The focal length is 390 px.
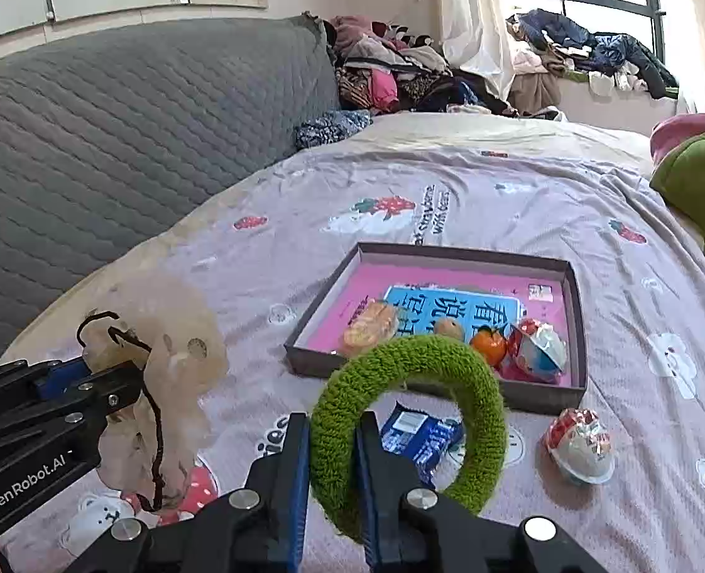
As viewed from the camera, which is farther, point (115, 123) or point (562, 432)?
point (115, 123)

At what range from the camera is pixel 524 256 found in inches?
18.71

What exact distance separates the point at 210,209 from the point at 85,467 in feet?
2.839

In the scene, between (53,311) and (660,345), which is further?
(53,311)

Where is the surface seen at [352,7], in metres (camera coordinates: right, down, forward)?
(0.025, -2.040, 2.271)

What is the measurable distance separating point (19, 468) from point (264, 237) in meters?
0.631

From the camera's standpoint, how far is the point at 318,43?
1625 millimetres

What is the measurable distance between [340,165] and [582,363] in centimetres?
81.0

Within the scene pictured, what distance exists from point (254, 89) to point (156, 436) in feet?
4.421

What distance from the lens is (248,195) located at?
0.875 metres

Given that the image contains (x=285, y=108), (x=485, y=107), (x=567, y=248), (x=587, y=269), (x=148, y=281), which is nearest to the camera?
(x=148, y=281)

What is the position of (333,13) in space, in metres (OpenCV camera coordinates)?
(-0.102, -1.843, 2.119)

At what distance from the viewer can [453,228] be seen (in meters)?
0.620

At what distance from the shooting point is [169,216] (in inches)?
35.11

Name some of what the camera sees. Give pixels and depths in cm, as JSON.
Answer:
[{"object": "shallow box", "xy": [464, 256], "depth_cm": 51.1}, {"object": "foil-wrapped egg", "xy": [583, 445], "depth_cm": 22.3}, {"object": "green fuzzy scrunchie", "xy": [464, 382], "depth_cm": 12.3}, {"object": "snack packet", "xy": [369, 326], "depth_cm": 40.5}, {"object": "blue wrapper", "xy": [420, 439], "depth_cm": 27.4}, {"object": "wrapped candy", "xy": [536, 348], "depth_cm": 31.6}]

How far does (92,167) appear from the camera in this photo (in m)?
0.688

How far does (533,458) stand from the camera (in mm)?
266

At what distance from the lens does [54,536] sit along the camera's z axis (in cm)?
22.3
